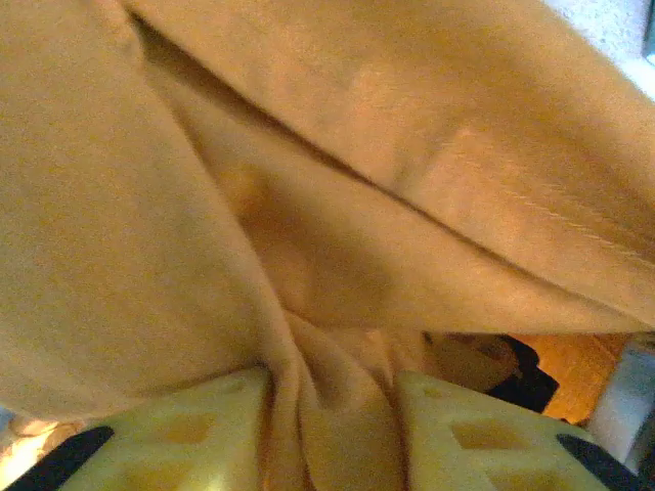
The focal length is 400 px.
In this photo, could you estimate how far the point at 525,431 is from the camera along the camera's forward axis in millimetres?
65

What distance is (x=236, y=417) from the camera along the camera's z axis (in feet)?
0.225

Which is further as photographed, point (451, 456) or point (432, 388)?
point (432, 388)

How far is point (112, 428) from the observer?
0.211ft

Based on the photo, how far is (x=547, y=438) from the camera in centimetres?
6.2

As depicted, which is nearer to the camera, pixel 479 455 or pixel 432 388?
pixel 479 455

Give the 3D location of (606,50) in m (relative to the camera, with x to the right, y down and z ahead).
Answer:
(0.195, -0.136, 0.275)

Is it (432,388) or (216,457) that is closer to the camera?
(216,457)

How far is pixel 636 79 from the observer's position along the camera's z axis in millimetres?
303

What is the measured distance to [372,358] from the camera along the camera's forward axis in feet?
0.307

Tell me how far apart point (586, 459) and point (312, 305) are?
0.061 meters

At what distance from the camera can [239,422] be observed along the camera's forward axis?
0.225 feet

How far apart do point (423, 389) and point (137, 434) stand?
0.052 meters

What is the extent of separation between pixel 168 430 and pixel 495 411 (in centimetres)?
5.8

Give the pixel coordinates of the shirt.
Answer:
[307, 204]

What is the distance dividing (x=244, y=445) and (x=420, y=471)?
0.098 feet

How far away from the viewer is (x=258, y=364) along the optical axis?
0.285 feet

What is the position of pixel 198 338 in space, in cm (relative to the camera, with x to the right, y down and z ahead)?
(-2.9, 2.1, 8.9)
